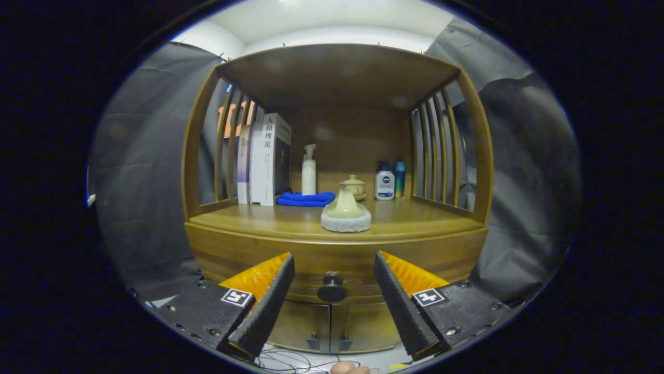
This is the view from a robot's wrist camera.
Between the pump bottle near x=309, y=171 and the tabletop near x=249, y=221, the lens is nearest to the tabletop.
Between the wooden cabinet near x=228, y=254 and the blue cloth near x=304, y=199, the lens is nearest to the wooden cabinet.
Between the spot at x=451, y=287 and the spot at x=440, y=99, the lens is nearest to the spot at x=451, y=287.
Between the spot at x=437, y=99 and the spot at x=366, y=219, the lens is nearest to the spot at x=366, y=219.
